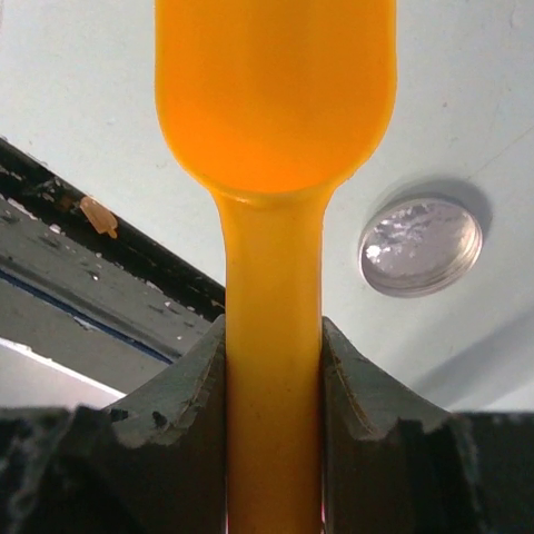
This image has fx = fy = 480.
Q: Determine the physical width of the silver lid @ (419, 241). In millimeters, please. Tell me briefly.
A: The silver lid @ (419, 241) has a width of 87 mm.
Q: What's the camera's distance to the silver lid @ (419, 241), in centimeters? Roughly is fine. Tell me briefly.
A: The silver lid @ (419, 241) lies at roughly 34 cm from the camera.
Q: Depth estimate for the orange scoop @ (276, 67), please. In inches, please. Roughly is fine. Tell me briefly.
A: The orange scoop @ (276, 67) has a depth from the camera of 4 in.
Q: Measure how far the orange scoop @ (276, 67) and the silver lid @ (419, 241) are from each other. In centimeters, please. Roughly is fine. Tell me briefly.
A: From the orange scoop @ (276, 67) to the silver lid @ (419, 241) it is 26 cm.
